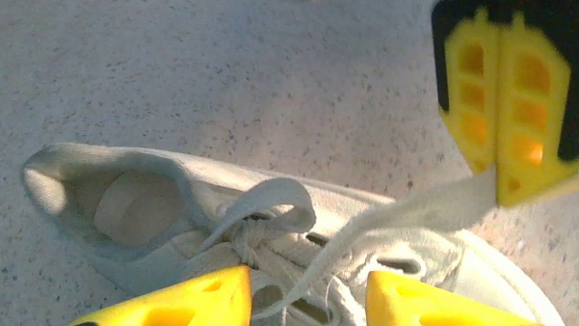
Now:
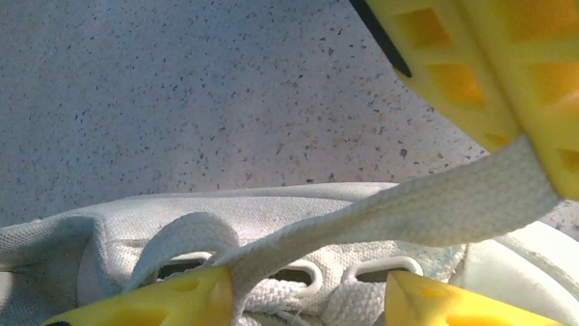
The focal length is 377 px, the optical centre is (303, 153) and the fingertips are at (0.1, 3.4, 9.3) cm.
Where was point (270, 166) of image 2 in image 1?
[294, 164]
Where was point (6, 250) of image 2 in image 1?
[67, 163]
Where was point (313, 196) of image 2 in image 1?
[347, 195]
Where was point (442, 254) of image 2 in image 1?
[443, 258]
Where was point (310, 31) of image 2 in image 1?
[356, 66]
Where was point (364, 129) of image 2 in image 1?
[382, 158]
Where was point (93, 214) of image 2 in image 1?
[168, 156]
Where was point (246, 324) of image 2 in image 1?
[295, 273]
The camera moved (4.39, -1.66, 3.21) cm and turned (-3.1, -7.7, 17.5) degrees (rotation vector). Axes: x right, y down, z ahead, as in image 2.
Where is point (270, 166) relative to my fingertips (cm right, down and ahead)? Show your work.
Same point in image 1: (294, 164)
Lens distortion: small
With the camera's turn undone = (294, 164) rotated by (3.1, 7.7, -17.5) degrees = (345, 138)
Disparity in x = 345 - 270 = 75 px
Pixels from centre = 345 - 303 = 42 px
Depth = (focal length * move right - pixels from centre * move ahead) / disparity = (377 * 4.39 - 42 * 3.21) / 75 = (1655.03 - 134.82) / 75 = 1520.21 / 75 = 20.3 cm
Right of the camera = (x - centre x) * depth / focal length = (270 - 303) * 20.3 / 377 = -1.8 cm
Down from the camera = (y - centre y) * depth / focal length = (166 - 153) * 20.3 / 377 = 0.7 cm
Offset = (right, down, depth) - fingertips = (-1.8, 0.7, 20.3) - (0.1, 3.4, 9.3) = (-1.9, -2.7, 11.0) cm
Is that point where the fingertips would close? no
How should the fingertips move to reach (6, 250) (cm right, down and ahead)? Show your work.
Same point in image 1: (67, 163)
Lens distortion: small
With the camera's turn undone = (67, 163) rotated by (3.1, 7.7, -17.5) degrees = (142, 201)
Disparity in x = 142 - 6 = 136 px
Pixels from centre = 142 - 303 = -161 px
Depth = (focal length * move right - pixels from centre * move ahead) / disparity = (377 * 4.39 - (-161) * 3.21) / 136 = (1655.03 - (-516.81)) / 136 = 2171.84 / 136 = 16.0 cm
Right of the camera ≈ -12.8 cm
Down from the camera ≈ 4.2 cm
Offset = (right, down, depth) - fingertips = (-12.8, 4.2, 16.0) - (0.1, 3.4, 9.3) = (-12.9, 0.8, 6.7) cm
Is that point where the fingertips would close? no
